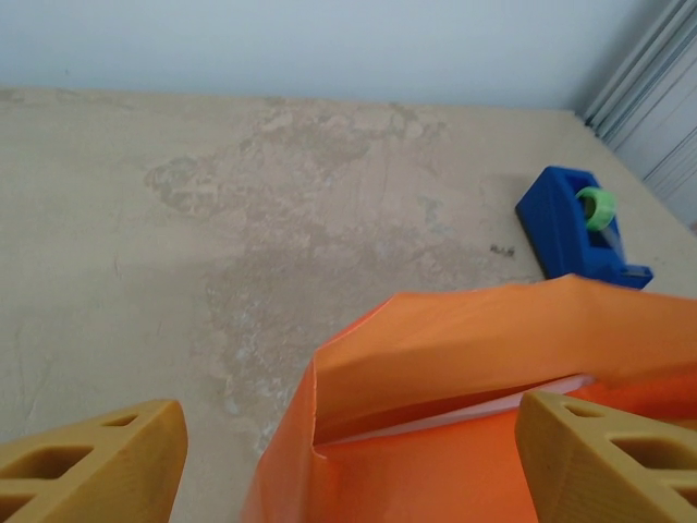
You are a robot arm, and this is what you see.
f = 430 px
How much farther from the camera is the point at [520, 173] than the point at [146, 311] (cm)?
Approx. 23.9 cm.

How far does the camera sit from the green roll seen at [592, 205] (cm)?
Approx. 41.4 cm.

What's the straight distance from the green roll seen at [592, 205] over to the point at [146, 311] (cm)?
Approx. 41.3 cm.

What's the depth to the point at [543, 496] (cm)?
Approx. 8.3 cm.

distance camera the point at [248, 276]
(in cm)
Approx. 35.1 cm.

